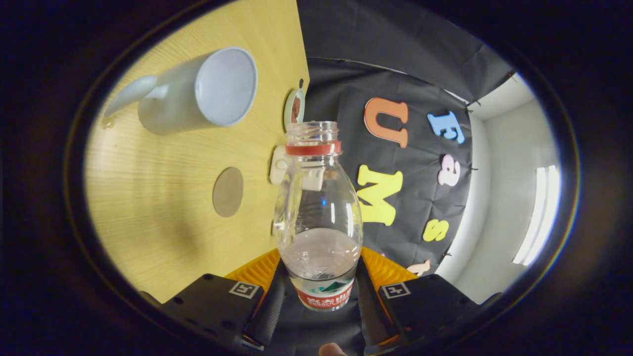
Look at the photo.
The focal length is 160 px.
The distance between the lens and pixel [297, 206] is 90 millimeters.
The camera's distance to the uncapped bottle at [318, 217] comes out to 88 millimeters.
Pixel [408, 108] lies at roughly 859 millimeters from the camera.
Relative to the camera, pixel [242, 79] sits at a depth of 100 millimeters.
Of the two, pixel [306, 175] and pixel [266, 221], the one nearest the camera is pixel [306, 175].
